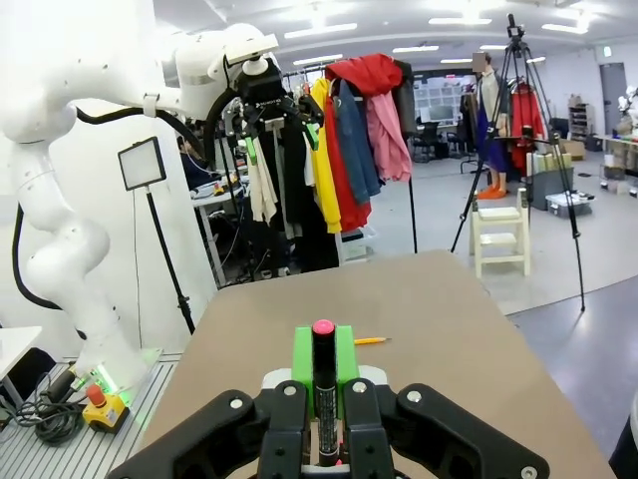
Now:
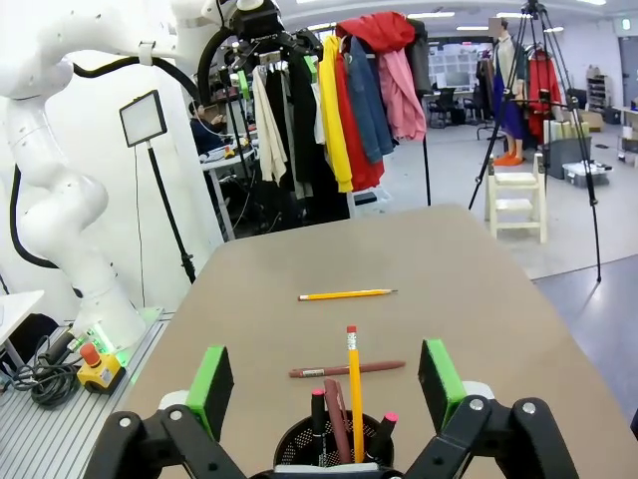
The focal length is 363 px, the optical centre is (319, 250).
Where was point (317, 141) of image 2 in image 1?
[307, 183]
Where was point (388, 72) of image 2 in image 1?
[375, 114]
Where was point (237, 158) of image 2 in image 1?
[227, 195]
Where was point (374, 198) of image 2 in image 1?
[360, 234]
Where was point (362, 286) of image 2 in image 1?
[357, 334]
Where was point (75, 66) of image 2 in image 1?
[78, 111]
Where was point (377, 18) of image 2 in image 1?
[365, 61]
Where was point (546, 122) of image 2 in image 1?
[529, 154]
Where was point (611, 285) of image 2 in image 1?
[595, 314]
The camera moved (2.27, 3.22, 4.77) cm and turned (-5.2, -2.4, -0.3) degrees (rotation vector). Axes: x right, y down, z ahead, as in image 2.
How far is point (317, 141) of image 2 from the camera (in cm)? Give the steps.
In image 1: (307, 183)
Lens distortion: small
With the camera's turn undone = (307, 183) rotated by (5.2, 2.4, 0.3) degrees = (323, 148)
Shift in y = 148 − 141 = 7 px, too small to triangulate
Depth by eye ≈ 174.7 cm
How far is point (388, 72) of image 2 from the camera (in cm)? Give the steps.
In image 1: (375, 114)
Lens distortion: too large to triangulate
Depth by eye ≈ 168.2 cm
